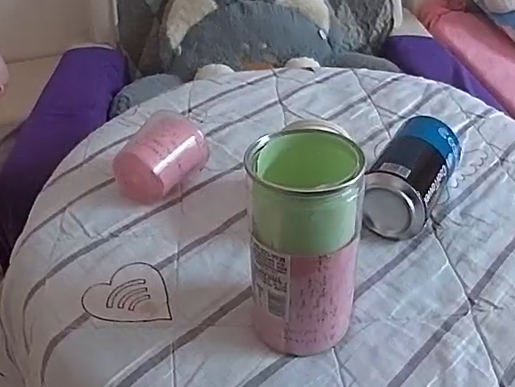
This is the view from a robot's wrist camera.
Robot gripper fingers open to 10 centimeters: is the pink cup near (166, 150) narrow enough to fit between them?
=> Yes
Seen from the wrist camera, is moving the pink cup near (166, 150) toward the blue can near (413, 171) a move to the right or to the left?
=> right
